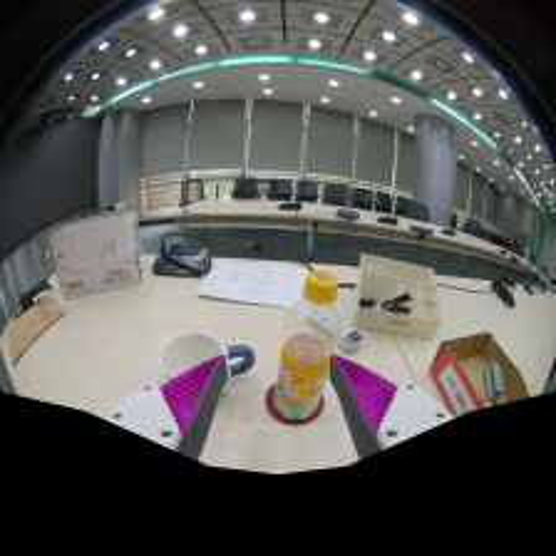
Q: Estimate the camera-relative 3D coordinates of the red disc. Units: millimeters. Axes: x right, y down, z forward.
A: (-10, 193, 278)
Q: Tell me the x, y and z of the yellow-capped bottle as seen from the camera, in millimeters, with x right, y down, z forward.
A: (31, 43, 186)
